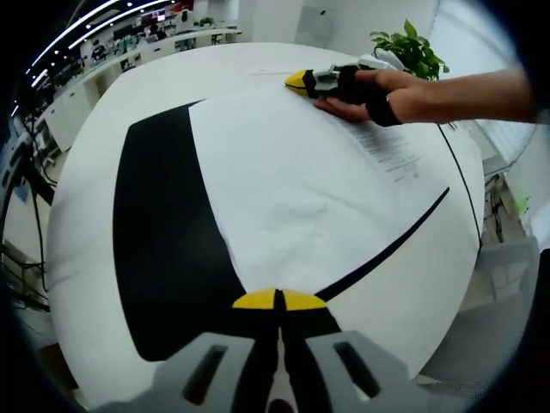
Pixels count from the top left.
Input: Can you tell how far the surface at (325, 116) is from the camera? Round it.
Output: 24 centimetres
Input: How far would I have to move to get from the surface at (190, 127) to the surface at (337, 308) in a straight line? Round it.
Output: 26 centimetres
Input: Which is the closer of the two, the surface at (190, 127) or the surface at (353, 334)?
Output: the surface at (353, 334)
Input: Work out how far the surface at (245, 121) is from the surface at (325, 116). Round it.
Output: 12 centimetres
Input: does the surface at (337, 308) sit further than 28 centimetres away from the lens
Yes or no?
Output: no
